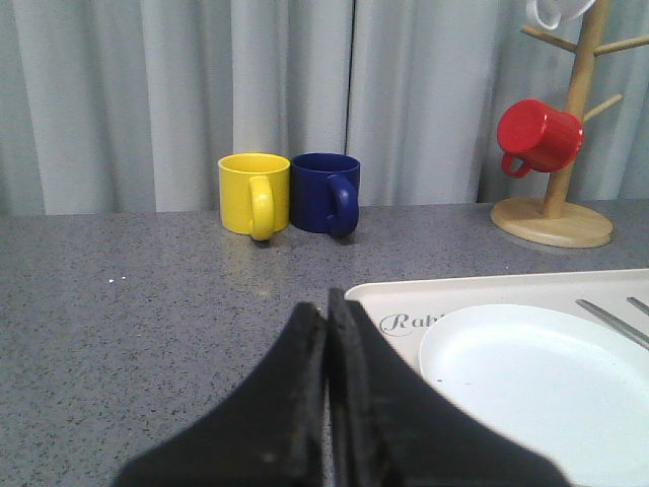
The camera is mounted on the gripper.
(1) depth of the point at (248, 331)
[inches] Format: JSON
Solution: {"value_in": 16.8}
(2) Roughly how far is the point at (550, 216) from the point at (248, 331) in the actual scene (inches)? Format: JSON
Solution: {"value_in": 17.5}
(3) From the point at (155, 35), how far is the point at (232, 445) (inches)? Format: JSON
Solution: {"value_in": 24.1}
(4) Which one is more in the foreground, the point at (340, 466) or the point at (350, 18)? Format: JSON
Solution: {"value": "point at (340, 466)"}
